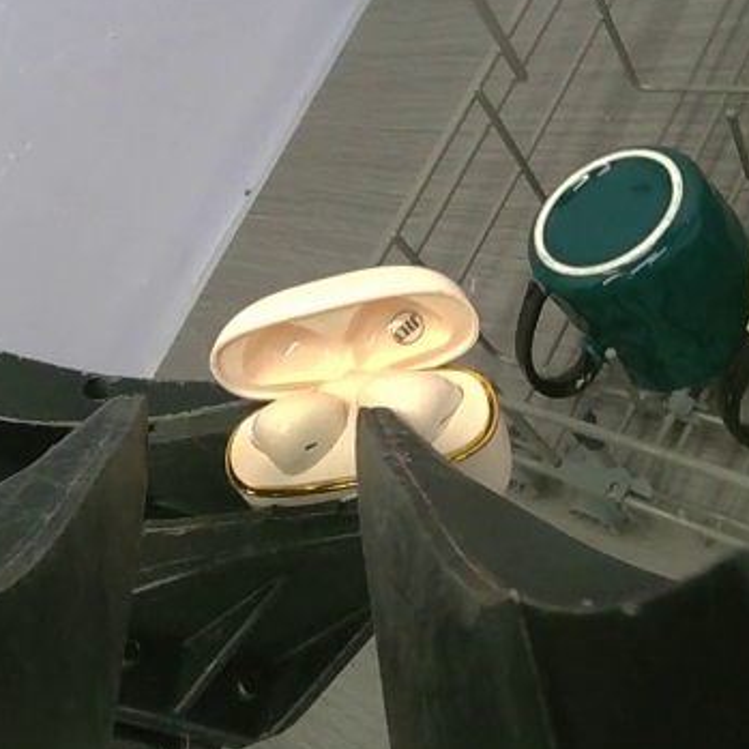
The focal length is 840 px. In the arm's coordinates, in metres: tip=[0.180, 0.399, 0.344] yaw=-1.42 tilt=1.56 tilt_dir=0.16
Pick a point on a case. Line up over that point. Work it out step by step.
Case: at (325, 335)
Spot straight below the gripper: (283, 458)
Error right in the image ≈ 0.013 m
Error up in the image ≈ 0.020 m
Image right, in the arm's axes = (cos(yaw), sin(yaw)) = (cos(-1.42), sin(-1.42)) = (0.150, -0.989)
Image up, in the arm's axes = (-sin(yaw), cos(yaw)) = (0.989, 0.150)
Move = error right × image right + error up × image up = 0.013 × (0.150, -0.989) + 0.020 × (0.989, 0.150) = (0.022, -0.010) m
New position = tip + move = (0.180, 0.399) + (0.022, -0.010) = (0.202, 0.389) m
Distance to move = √(0.022² + (-0.010)²) = 0.024 m
Already lined up (within 0.02 m)? 0.024 ≥ 0.02, so no
